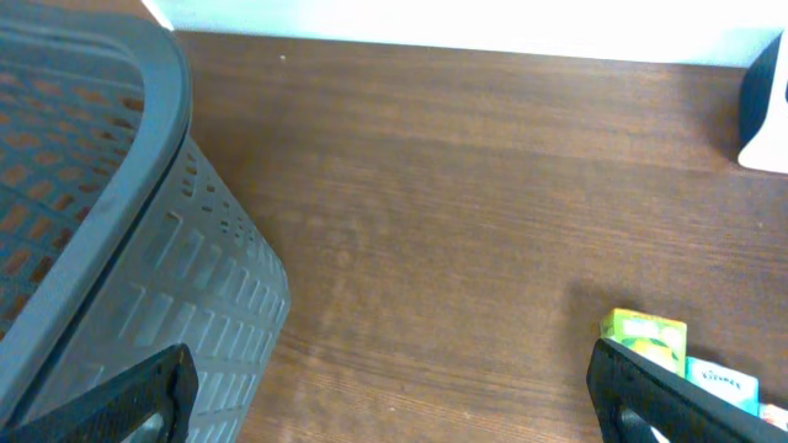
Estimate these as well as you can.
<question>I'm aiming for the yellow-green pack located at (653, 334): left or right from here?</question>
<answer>right</answer>
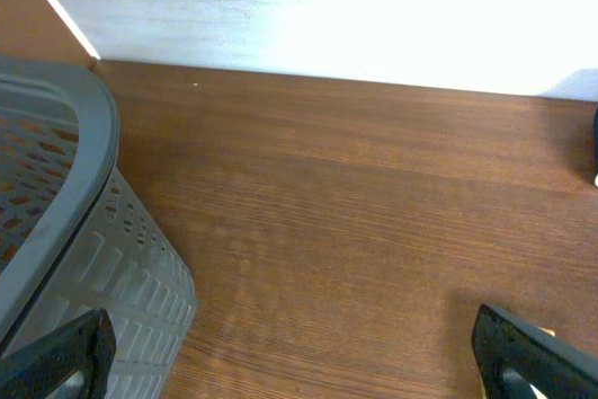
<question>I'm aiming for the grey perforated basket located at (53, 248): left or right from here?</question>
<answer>left</answer>
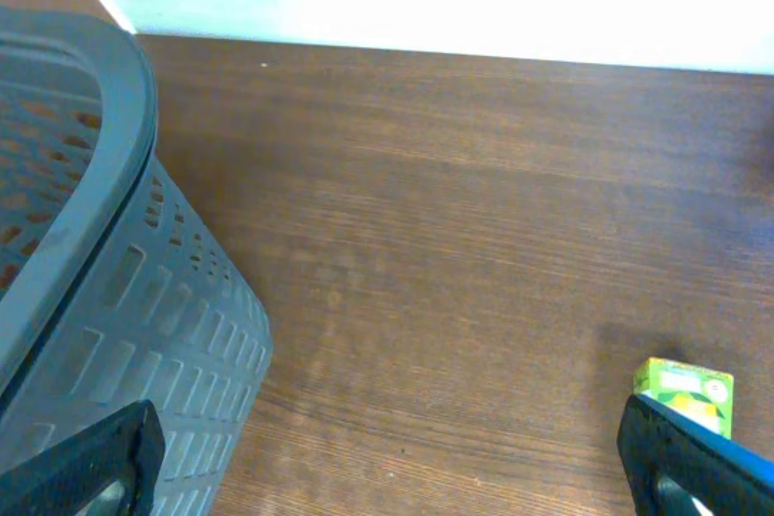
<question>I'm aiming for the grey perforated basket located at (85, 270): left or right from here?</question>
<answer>left</answer>
